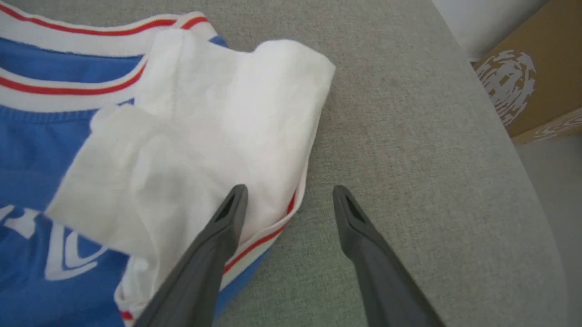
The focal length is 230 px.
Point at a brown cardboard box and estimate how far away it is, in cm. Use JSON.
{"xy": [528, 71], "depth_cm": 49.5}
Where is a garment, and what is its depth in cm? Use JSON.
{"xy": [215, 132], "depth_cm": 11.8}
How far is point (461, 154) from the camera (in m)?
0.169
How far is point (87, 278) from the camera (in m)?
0.090
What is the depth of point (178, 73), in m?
0.118
